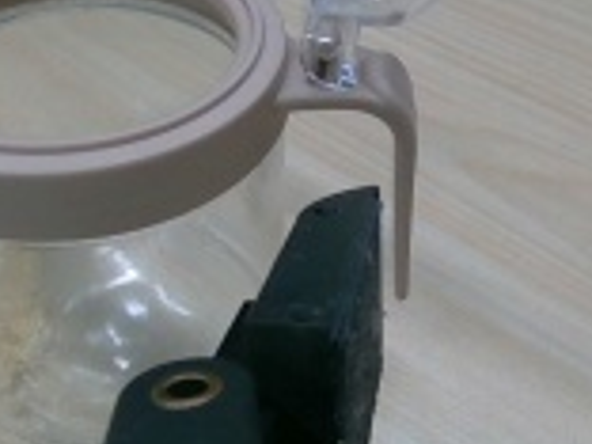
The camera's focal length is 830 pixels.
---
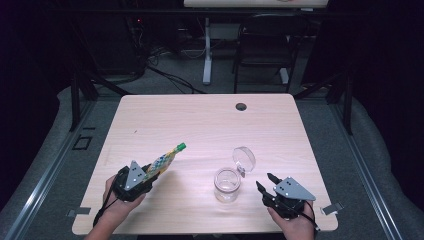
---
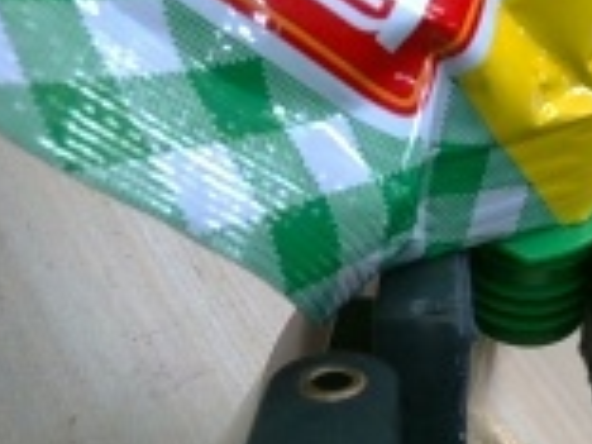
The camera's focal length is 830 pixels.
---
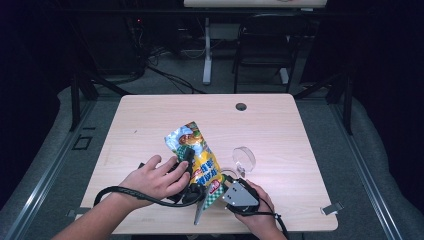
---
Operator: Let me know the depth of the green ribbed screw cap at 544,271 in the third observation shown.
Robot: 0.090 m
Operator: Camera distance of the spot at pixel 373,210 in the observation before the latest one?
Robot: 0.074 m
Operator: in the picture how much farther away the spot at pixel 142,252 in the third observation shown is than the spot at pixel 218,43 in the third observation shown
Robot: 0.160 m
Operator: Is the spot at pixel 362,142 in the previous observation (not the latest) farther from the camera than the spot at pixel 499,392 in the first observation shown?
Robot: no
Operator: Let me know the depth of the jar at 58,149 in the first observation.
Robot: 0.141 m
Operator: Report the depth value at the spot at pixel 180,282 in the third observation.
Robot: 0.222 m
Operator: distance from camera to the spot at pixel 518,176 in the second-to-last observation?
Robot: 0.080 m
